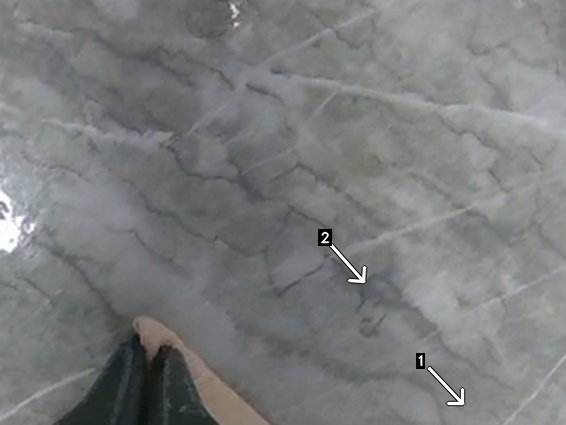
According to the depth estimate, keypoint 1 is 165 mm from the camera.
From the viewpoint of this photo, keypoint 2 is 152 mm away.
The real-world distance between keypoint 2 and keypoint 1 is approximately 38 mm.
